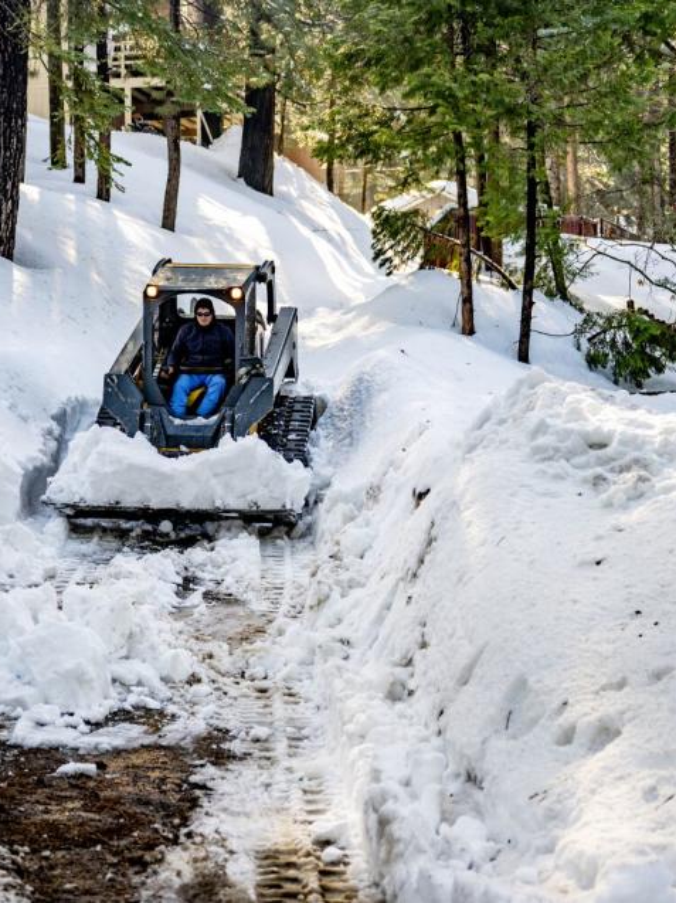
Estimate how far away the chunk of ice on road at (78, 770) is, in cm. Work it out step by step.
Opposite edges: (54, 771), (98, 770)
Actual size: about 20.4 cm
Size in the image = sqrt((98 - 54)^2 + (771 - 770)^2) = 44 px
Focal length: about 1240 px
Distance = focal length * actual size / size in the image = 1240 * 20.4 / 44 = 574.9 cm
